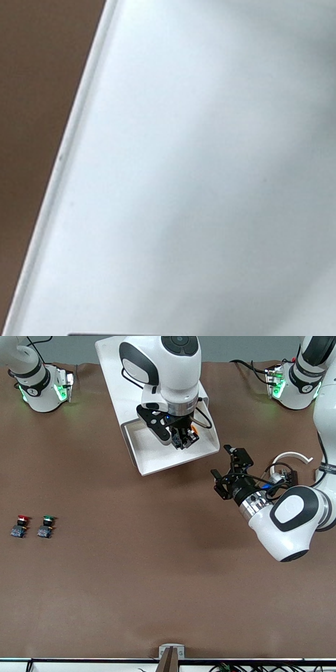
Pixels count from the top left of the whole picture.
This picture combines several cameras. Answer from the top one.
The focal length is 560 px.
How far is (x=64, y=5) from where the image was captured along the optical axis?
16.02 inches

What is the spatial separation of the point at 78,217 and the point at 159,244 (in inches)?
1.29

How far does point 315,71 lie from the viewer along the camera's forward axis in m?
0.206

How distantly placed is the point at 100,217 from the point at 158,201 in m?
0.022

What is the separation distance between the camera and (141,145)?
20.3 centimetres

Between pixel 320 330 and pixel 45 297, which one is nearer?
pixel 45 297

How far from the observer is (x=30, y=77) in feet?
1.345

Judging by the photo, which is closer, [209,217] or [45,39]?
[209,217]

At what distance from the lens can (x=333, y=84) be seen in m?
0.208

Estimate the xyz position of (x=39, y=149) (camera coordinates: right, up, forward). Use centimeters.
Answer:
(-9.5, 1.3, 41.4)

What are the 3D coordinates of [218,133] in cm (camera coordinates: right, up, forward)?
(1.9, 1.3, 21.0)

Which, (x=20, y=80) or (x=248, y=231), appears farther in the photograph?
(x=20, y=80)

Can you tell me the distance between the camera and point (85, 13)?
408 millimetres

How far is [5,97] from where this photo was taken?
0.411 metres

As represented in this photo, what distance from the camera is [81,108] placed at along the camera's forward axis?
195 millimetres

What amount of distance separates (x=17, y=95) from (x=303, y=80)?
0.259 metres
